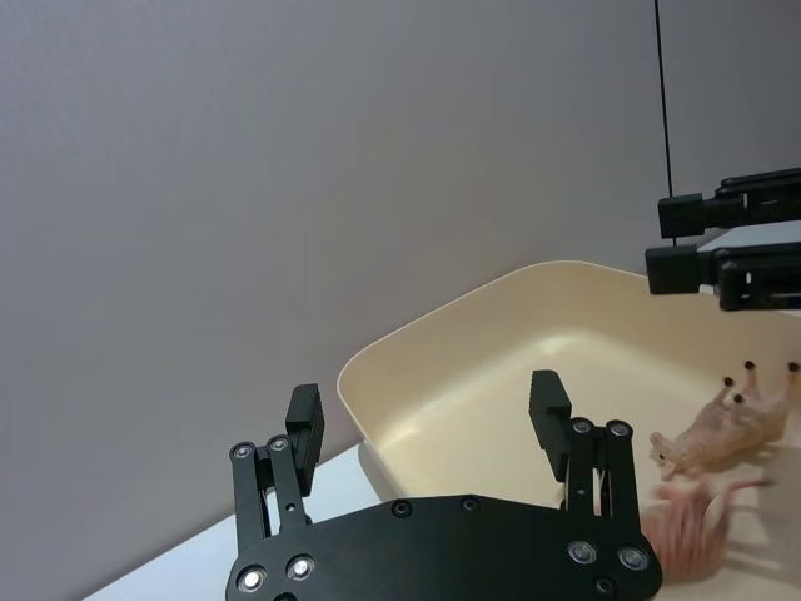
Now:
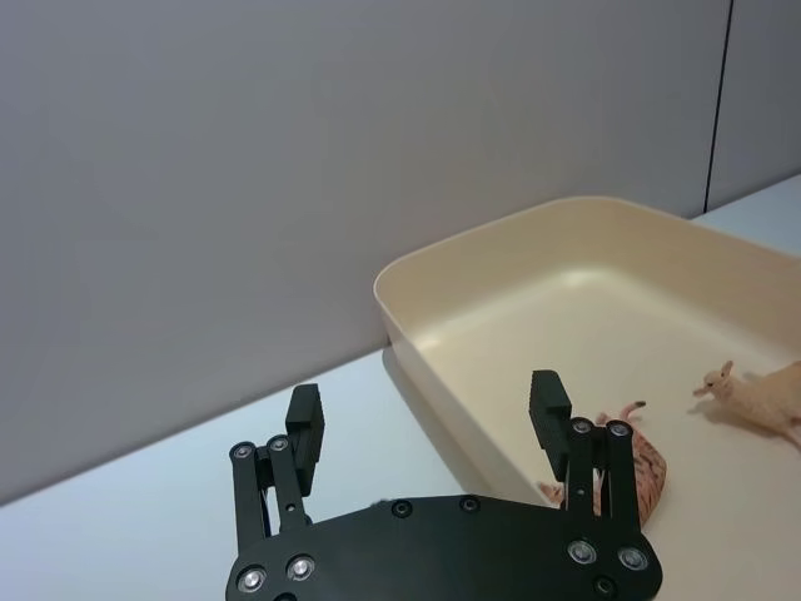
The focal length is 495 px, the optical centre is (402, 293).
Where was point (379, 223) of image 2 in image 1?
[339, 314]
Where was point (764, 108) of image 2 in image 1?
[713, 155]
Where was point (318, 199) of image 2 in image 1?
[272, 298]
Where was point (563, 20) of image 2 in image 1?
[499, 99]
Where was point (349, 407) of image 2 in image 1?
[324, 513]
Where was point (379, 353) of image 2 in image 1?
[355, 449]
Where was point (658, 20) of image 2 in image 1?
[593, 88]
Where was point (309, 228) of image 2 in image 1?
[266, 328]
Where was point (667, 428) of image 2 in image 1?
[659, 506]
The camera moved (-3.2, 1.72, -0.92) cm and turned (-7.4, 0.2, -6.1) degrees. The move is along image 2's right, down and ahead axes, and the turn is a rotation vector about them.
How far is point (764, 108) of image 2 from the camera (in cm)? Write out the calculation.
In image 1: (713, 155)
Lens distortion: small
Without the rotation = (713, 155) rotated by (7.4, -0.2, 6.1) degrees = (740, 120)
Shift in x = 740 - 764 = -24 px
Pixels from centre = 740 - 402 = 338 px
Depth = (focal length * move right - pixels from centre * move ahead) / shift = (495 * (-3.2) - 338 * (-0.92)) / (-24) = (-1584 - (-310.96)) / (-24) = -1273.04 / (-24) = 53.0 cm
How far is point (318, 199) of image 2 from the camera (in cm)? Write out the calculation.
In image 1: (272, 298)
Lens distortion: small
Without the rotation = (272, 298) rotated by (7.4, -0.2, 6.1) degrees = (273, 220)
Shift in x = 273 - 318 = -45 px
Pixels from centre = 273 - 402 = -129 px
Depth = (focal length * move right - pixels from centre * move ahead) / shift = (495 * (-3.2) - (-129) * (-0.92)) / (-45) = (-1584 - 118.68) / (-45) = -1702.68 / (-45) = 37.8 cm
